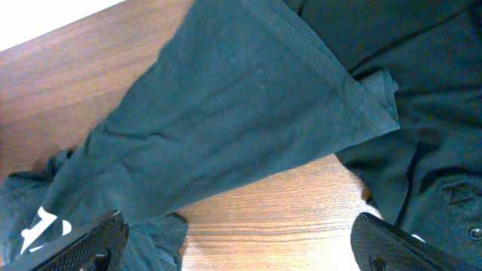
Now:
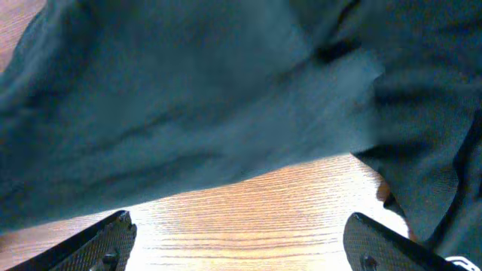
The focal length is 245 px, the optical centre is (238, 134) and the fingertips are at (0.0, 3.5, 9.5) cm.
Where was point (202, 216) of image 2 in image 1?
[240, 210]
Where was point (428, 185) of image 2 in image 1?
[390, 187]
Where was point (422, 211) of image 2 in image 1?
[389, 205]
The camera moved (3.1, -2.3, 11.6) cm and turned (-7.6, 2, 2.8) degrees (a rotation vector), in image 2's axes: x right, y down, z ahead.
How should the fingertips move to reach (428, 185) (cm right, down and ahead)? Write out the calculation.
Same point in image 1: (390, 187)
Lens distortion: small
With the camera's turn undone = (390, 187) rotated by (7.6, -2, -2.8) degrees = (377, 146)
Shift in x = 377 − 428 = -51 px
Pixels from centre = 377 − 238 = 139 px
Depth = (focal length × move right − pixels from centre × move ahead) ÷ shift = (245 × 3.1 − 139 × 11.6) ÷ (-51) = (759.5 − 1612.4) ÷ (-51) = -852.9 ÷ (-51) = 16.7 cm
Right of the camera ≈ 13.1 cm
Down from the camera ≈ 3.5 cm
From the fingertips = (right, down, depth) − fingertips = (13.1, 3.5, 16.7) − (0.0, 3.5, 9.5) = (13.1, 0.0, 7.2) cm
Between the fingers? no
